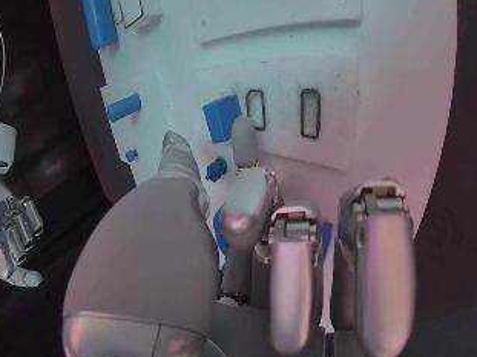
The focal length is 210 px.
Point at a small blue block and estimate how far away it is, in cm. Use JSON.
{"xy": [220, 114], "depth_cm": 13.2}
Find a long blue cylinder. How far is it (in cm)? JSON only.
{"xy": [131, 104], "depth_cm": 22.0}
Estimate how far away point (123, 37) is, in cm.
22.0
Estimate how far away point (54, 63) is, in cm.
83.1
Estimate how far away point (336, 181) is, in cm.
12.5
